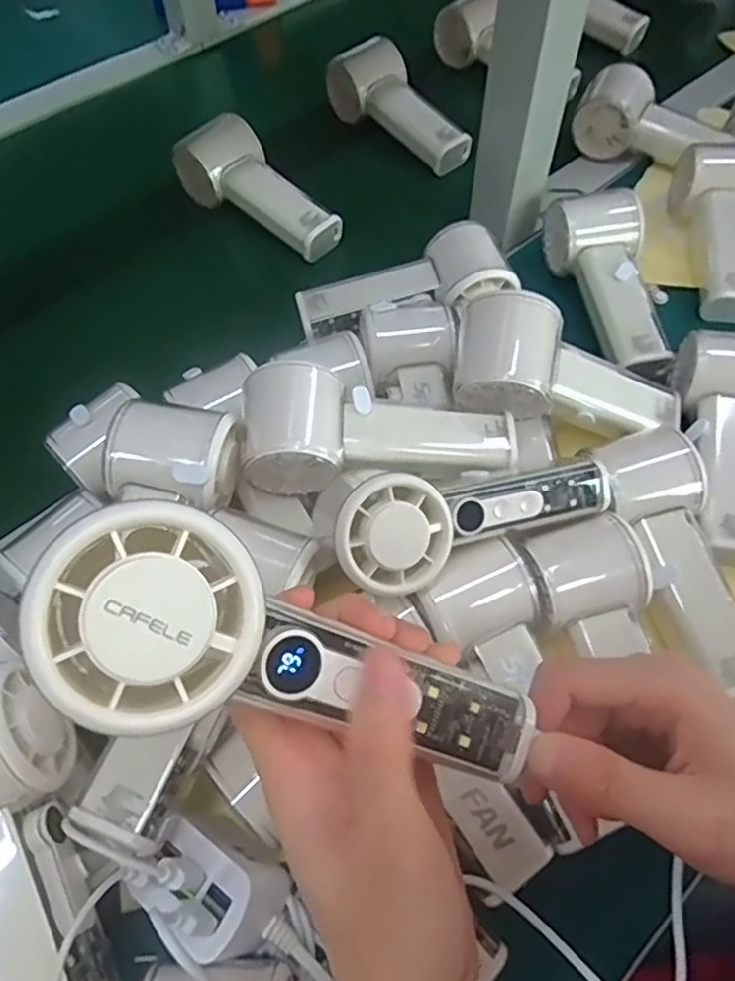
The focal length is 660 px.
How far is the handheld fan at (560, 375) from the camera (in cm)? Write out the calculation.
Endpoints: (454, 363), (678, 405)
Real span: about 13.8 cm
Apparent span = sqrt((678 - 454)^2 + (405 - 363)^2) = 228 px
Depth = focal length * real span / apparent span = 660 * 13.8 / 228 = 39.9 cm
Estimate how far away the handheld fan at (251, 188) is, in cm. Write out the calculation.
Endpoints: (191, 132), (317, 261)
Real span: about 14.7 cm
Apparent span = sqrt((317 - 191)^2 + (261 - 132)^2) = 180 px
Depth = focal length * real span / apparent span = 660 * 14.7 / 180 = 53.9 cm
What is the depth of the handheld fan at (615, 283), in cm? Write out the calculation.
Endpoints: (607, 190), (647, 377)
Real span: about 13.9 cm
Apparent span = sqrt((647 - 607)^2 + (377 - 190)^2) = 191 px
Depth = focal length * real span / apparent span = 660 * 13.9 / 191 = 48.0 cm
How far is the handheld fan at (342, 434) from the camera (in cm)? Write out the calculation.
Endpoints: (243, 431), (516, 431)
Real span: about 15.4 cm
Apparent span = 516 - 243 = 273 px
Depth = focal length * real span / apparent span = 660 * 15.4 / 273 = 37.2 cm
